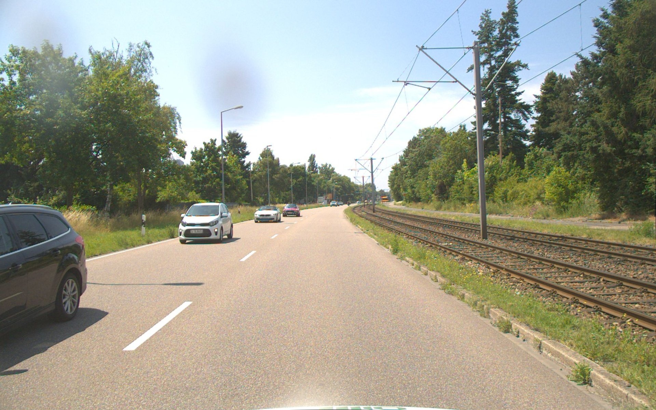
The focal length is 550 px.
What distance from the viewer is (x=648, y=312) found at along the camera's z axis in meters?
6.69

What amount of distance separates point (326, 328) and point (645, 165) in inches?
1175

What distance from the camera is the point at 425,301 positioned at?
8.32 meters

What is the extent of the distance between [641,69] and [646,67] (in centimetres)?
37

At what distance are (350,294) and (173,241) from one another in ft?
46.9

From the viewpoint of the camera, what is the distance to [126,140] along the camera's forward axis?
35700 millimetres

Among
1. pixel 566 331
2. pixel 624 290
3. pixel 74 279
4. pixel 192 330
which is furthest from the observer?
pixel 624 290

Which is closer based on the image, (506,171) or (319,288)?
(319,288)

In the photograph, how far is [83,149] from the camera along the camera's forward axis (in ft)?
111

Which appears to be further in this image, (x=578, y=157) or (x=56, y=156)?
(x=578, y=157)

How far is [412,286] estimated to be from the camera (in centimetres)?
980

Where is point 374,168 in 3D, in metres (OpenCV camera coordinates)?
(5.85, -4.45, 78.24)

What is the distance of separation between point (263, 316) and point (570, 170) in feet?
124

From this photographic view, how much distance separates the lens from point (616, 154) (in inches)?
1344

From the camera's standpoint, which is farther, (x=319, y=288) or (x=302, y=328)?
(x=319, y=288)

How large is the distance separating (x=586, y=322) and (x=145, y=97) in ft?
124

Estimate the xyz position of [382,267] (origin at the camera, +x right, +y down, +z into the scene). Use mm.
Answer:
(1134, 1432, 12673)

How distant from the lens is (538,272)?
1156 cm

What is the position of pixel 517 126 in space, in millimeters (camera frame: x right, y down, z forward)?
(25440, -9924, 76159)

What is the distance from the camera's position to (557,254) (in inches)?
561

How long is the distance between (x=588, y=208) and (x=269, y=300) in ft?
117

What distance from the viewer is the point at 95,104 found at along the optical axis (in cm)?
3115

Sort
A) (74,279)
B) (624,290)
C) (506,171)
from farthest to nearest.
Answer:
(506,171)
(624,290)
(74,279)
